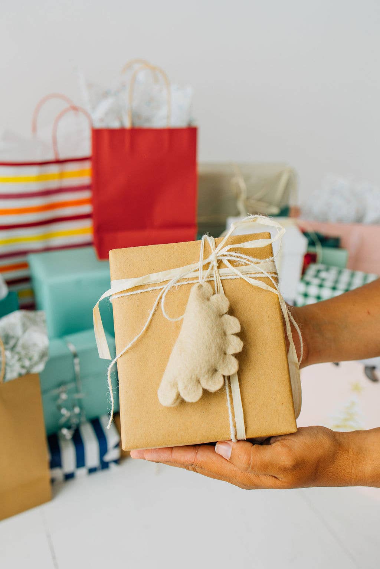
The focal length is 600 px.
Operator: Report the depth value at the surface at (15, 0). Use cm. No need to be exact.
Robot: 108cm.
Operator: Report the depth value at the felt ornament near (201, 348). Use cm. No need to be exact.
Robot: 56cm.
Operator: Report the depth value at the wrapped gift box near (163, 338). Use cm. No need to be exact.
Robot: 59cm.
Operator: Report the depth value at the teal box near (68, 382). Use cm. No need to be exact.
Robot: 101cm.
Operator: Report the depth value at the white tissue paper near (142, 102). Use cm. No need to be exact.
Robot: 104cm.
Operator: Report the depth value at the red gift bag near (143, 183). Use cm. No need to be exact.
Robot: 105cm.
